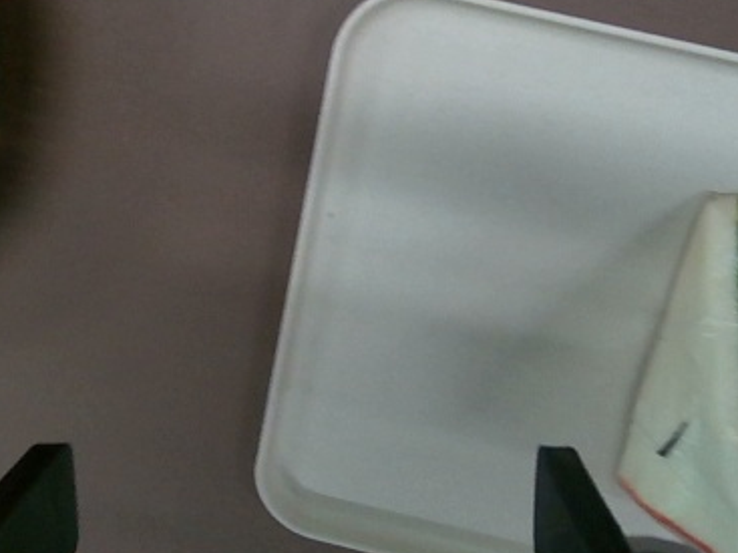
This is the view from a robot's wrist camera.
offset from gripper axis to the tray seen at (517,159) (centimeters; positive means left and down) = [-8, -4]
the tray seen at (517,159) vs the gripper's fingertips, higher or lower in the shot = higher
